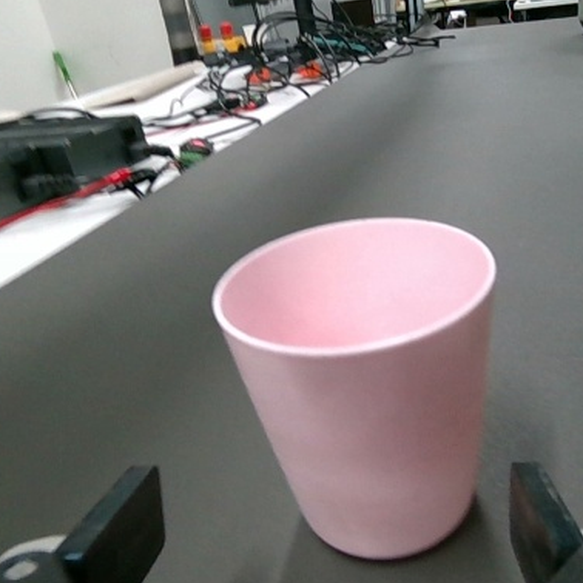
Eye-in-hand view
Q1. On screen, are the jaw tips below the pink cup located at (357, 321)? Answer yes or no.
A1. Yes.

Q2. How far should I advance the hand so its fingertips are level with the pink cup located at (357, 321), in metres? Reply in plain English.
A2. To be level with the pink cup located at (357, 321), the gripper must still advance 0.042 metres.

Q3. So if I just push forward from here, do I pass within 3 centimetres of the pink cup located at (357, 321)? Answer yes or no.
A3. No

